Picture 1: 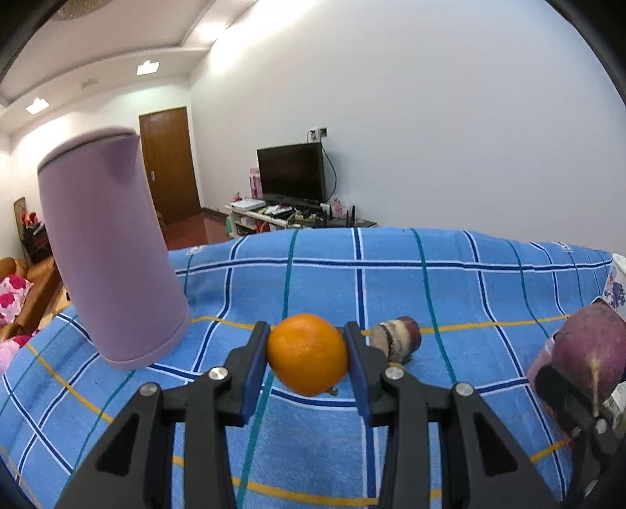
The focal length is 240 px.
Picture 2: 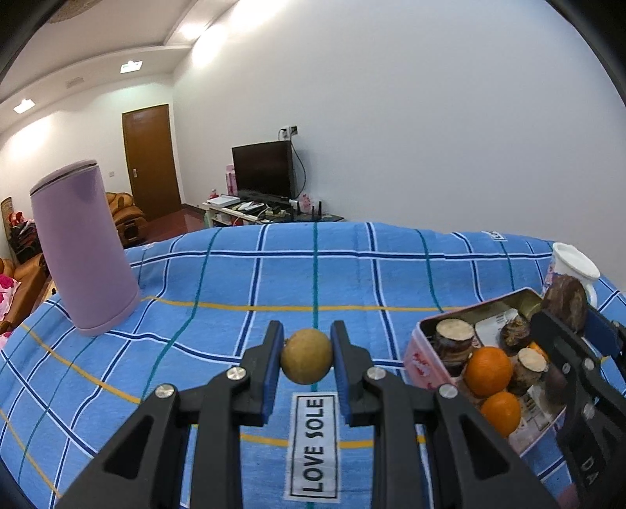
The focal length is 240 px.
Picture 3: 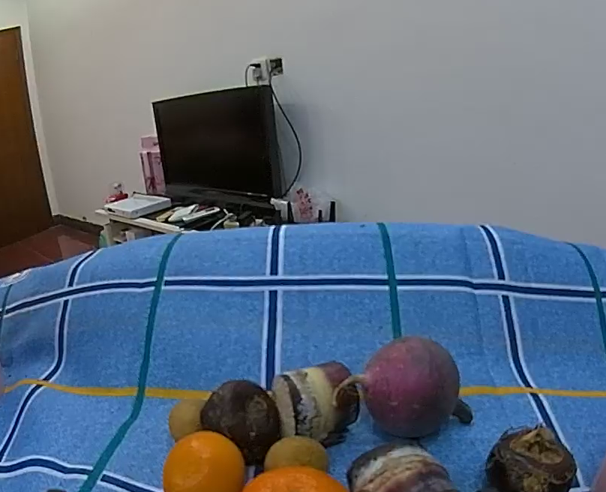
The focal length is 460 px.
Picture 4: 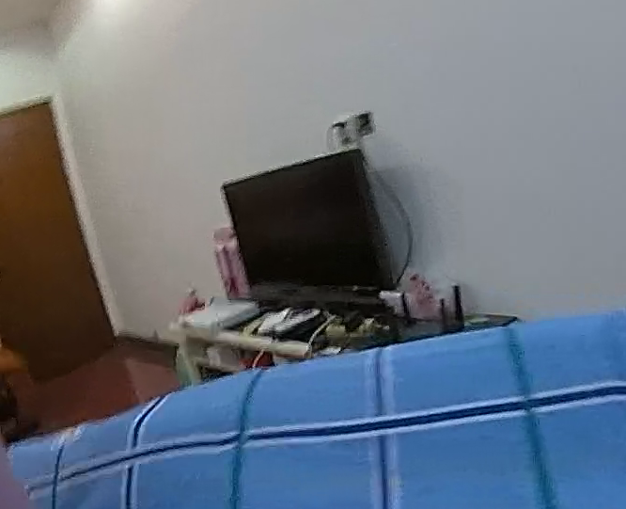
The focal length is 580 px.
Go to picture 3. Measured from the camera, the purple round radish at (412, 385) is 0.199 m away.
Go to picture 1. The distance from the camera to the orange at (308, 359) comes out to 0.093 m.
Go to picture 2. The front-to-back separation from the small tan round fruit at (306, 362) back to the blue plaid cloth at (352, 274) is 0.208 m.
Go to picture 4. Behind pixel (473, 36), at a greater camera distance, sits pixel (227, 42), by 0.852 m.
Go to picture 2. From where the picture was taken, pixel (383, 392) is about 0.068 m away.
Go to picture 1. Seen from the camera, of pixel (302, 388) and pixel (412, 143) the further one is pixel (412, 143).
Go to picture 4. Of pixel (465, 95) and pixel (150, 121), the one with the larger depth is pixel (150, 121).
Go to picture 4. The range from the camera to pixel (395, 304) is 1.608 m.
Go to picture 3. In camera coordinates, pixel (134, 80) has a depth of 2.458 m.
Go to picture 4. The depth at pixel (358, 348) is 1.543 m.
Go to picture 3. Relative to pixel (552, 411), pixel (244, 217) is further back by 1.510 m.
